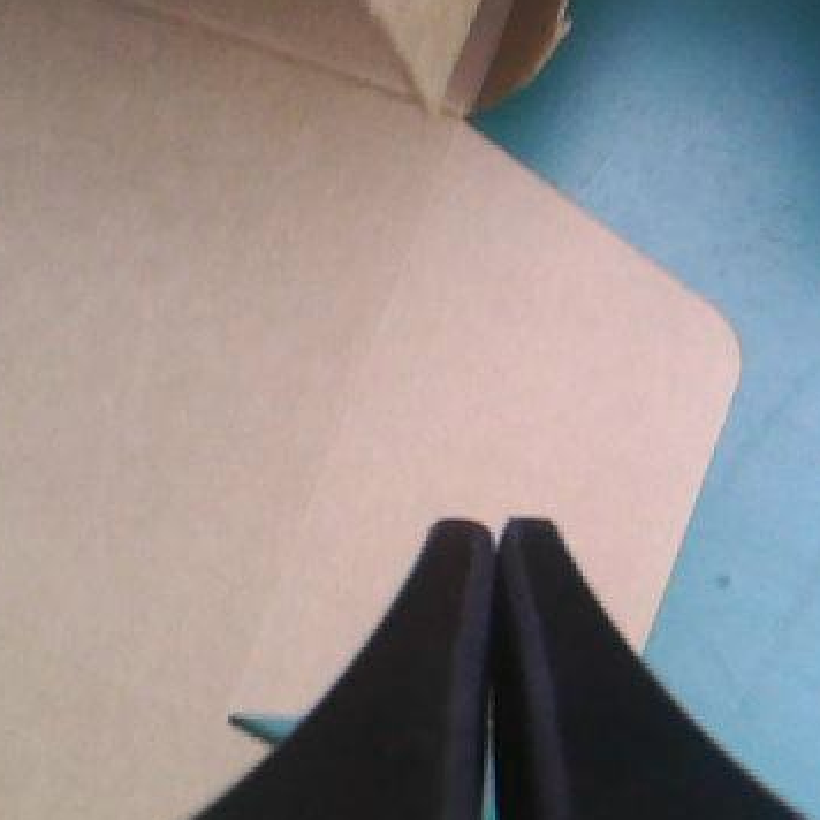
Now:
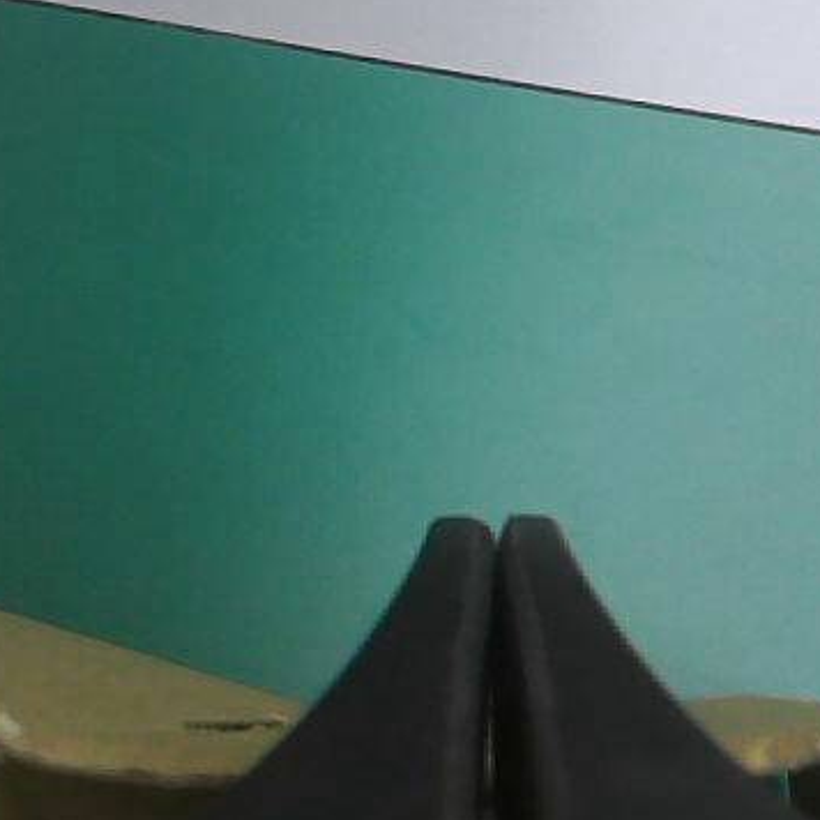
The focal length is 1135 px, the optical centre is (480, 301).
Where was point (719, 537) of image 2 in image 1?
out of view
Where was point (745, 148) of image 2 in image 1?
out of view
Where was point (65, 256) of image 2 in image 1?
out of view
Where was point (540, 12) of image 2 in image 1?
out of view
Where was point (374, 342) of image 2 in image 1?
out of view
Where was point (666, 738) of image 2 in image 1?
on the gripper
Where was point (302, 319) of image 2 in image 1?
out of view
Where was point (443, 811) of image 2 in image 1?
on the gripper
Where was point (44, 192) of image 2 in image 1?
out of view
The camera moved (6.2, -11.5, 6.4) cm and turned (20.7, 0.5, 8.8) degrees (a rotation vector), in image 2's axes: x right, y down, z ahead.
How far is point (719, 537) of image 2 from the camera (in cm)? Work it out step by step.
Same point in image 1: out of view, so can't triangulate
Depth by eye ≈ 30.2 cm
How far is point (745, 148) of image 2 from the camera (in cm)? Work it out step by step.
Same point in image 1: out of view, so can't triangulate
Depth by eye ≈ 35.2 cm
